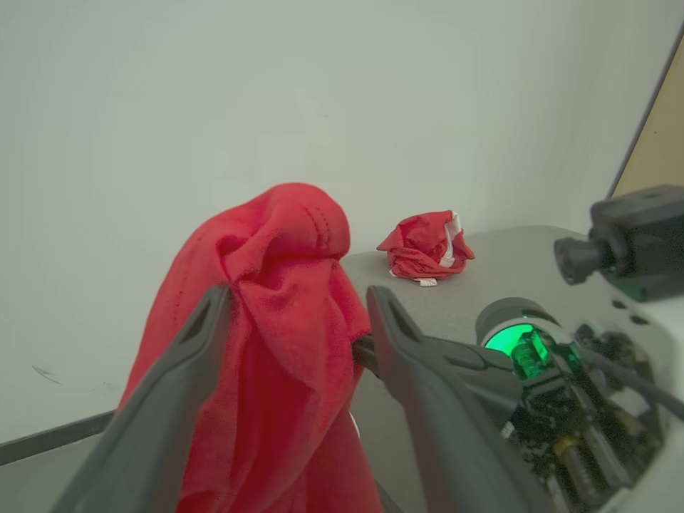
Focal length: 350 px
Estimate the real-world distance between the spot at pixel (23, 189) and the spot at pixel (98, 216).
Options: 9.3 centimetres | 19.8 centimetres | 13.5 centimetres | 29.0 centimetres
9.3 centimetres
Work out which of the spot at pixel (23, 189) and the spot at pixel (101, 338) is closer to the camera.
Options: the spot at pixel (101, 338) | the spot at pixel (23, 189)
the spot at pixel (23, 189)
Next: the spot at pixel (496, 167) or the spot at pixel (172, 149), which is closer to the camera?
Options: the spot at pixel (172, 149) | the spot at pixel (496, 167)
the spot at pixel (172, 149)
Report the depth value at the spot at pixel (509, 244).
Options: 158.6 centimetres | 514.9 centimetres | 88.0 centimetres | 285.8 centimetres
88.0 centimetres
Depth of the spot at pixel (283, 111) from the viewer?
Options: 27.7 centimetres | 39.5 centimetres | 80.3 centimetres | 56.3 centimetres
56.3 centimetres
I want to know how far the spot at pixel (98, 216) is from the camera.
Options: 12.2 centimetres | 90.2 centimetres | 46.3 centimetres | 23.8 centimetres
46.3 centimetres
